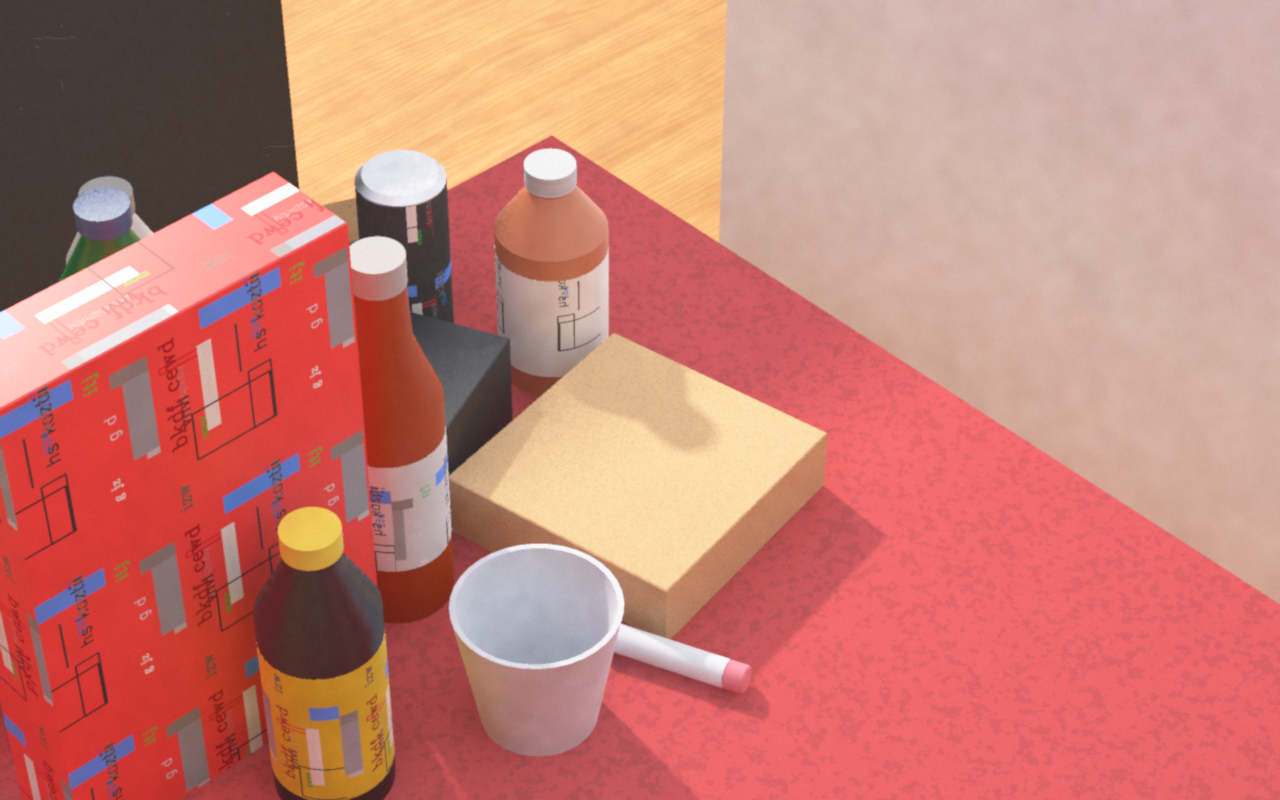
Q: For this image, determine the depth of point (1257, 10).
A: 1.52 metres
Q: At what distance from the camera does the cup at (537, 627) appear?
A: 1.41 metres
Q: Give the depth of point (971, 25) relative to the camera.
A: 1.71 metres
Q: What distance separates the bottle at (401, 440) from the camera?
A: 1.37 metres
